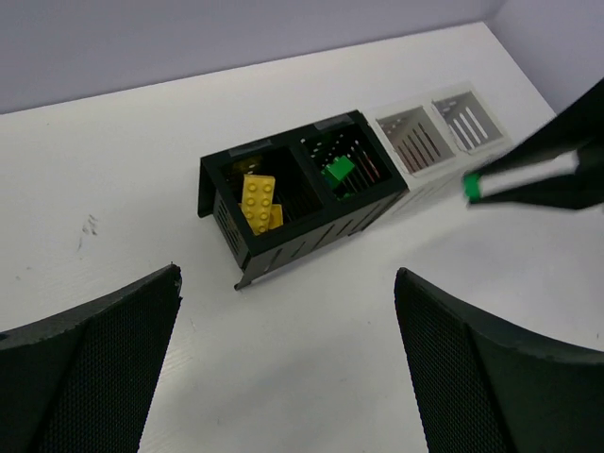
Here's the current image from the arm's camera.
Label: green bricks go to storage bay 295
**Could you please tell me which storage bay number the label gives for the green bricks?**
The label gives storage bay 295.

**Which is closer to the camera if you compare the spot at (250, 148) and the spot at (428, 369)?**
The spot at (428, 369) is nearer.

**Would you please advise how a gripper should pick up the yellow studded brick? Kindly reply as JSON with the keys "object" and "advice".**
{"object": "yellow studded brick", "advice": "Reach in from above, grip it gently by two opposite sides, and lift it straight up without knocking the walls around it."}

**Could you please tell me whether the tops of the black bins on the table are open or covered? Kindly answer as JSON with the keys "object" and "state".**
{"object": "black bins", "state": "open"}

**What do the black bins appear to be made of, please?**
Apparently plastic

